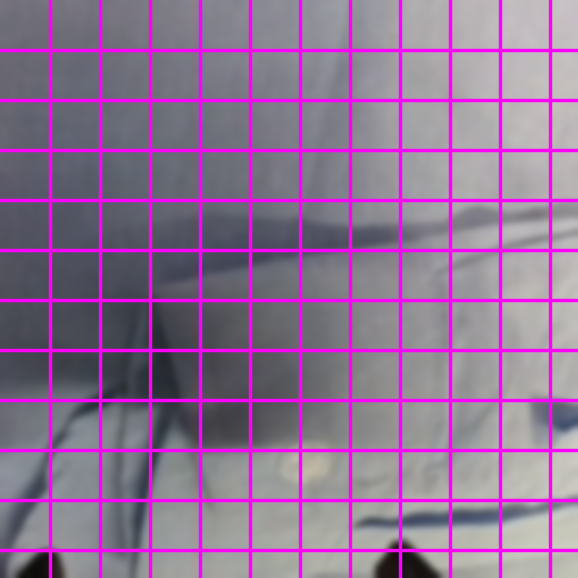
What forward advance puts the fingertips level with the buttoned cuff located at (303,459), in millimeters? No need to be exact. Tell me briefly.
36 mm or so.

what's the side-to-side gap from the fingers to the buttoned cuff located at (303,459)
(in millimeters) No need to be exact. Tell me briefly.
Around 19 mm right.

